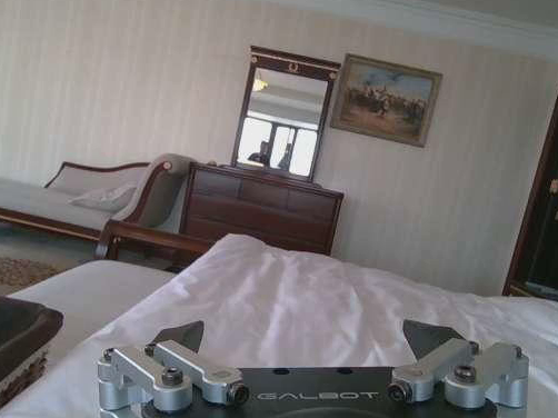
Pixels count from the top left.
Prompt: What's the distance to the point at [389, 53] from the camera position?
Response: 11.7 ft

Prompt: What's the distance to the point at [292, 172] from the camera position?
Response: 11.9 ft

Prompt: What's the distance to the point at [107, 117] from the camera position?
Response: 12.0 ft

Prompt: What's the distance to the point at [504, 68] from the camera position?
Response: 11.6 ft

